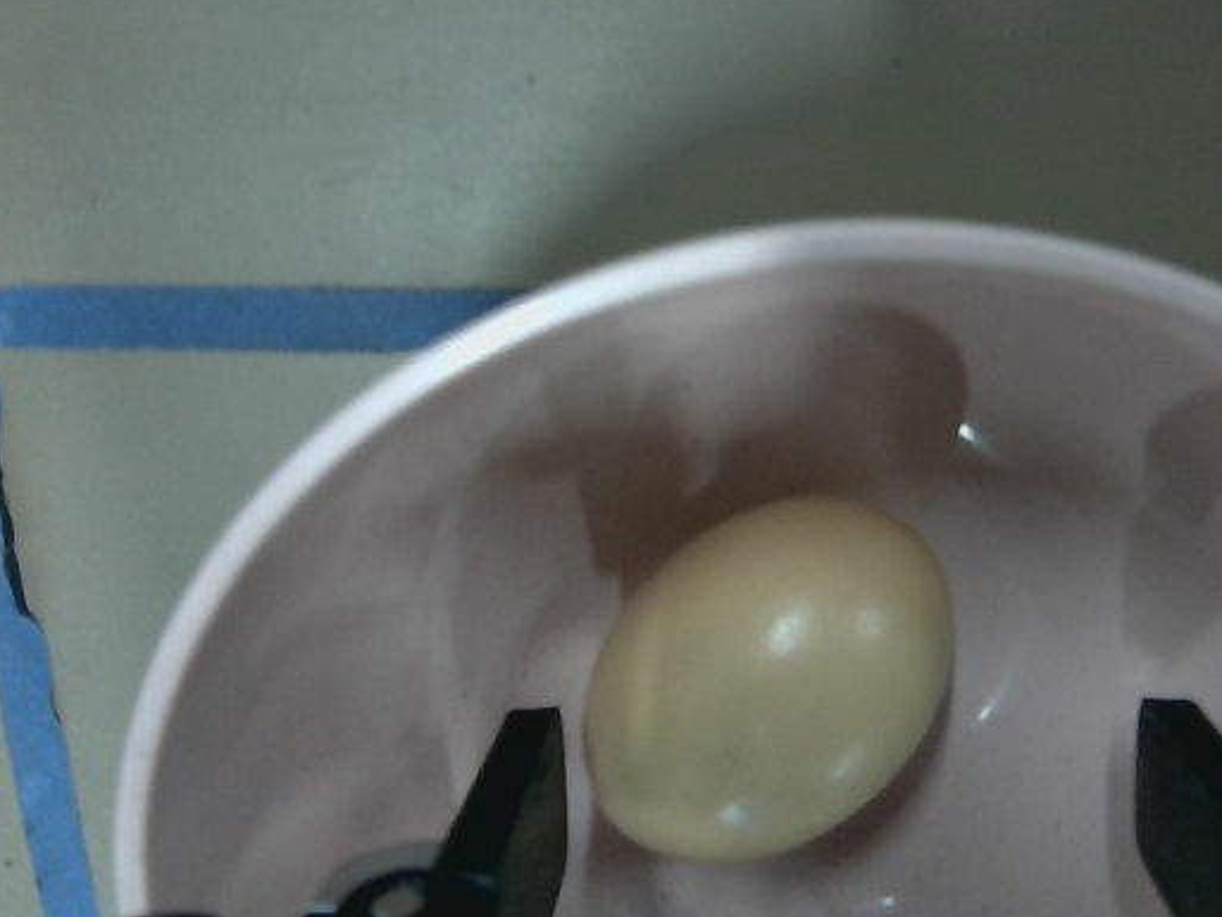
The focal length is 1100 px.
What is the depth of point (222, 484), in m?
0.173
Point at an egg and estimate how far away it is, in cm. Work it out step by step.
Pixel: (770, 708)
Edge pixels: (621, 830), (915, 535)
Apparent size = √((915 - 621)² + (830 - 535)²) = 416 px
Physical size ≈ 5.6 cm
Depth = focal length · physical size / apparent size = 1100 · 5.6 / 416 = 14.8 cm
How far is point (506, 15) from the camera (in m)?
0.154
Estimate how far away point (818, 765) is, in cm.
14.4
